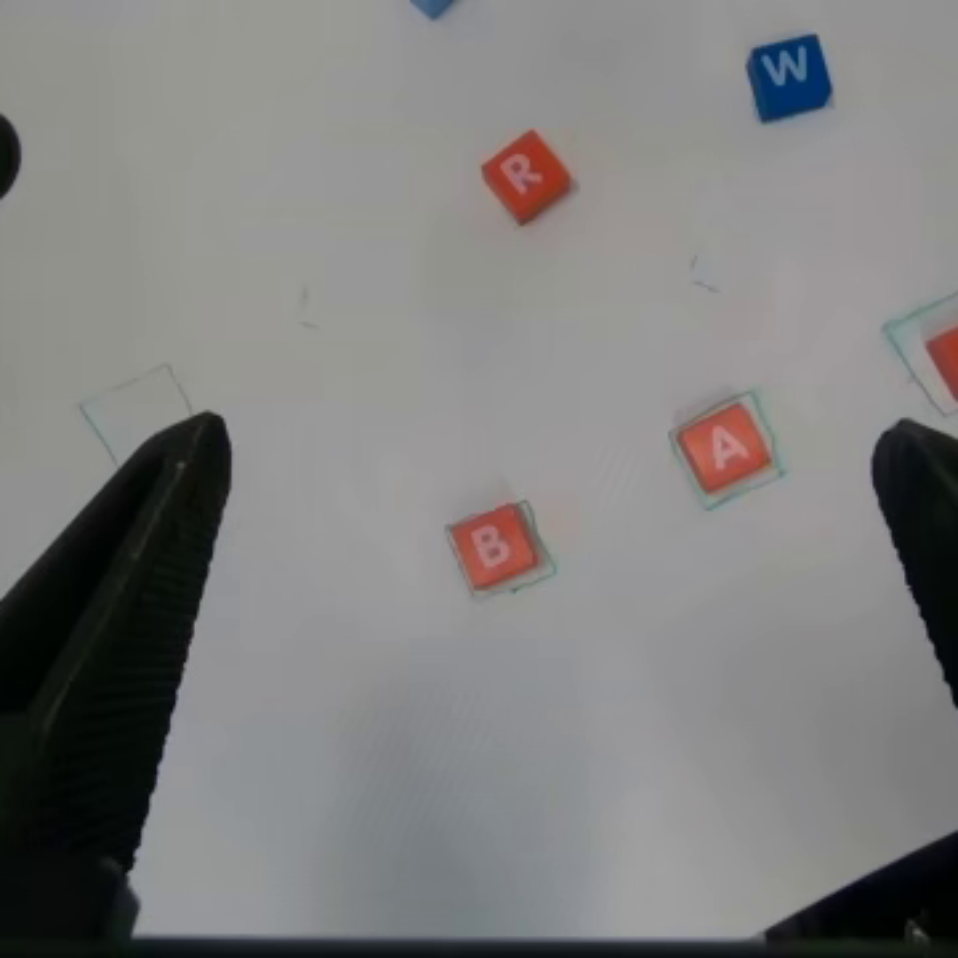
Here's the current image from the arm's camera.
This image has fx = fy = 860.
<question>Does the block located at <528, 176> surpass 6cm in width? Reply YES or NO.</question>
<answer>NO</answer>
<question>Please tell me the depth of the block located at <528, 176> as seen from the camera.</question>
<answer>0.391m</answer>
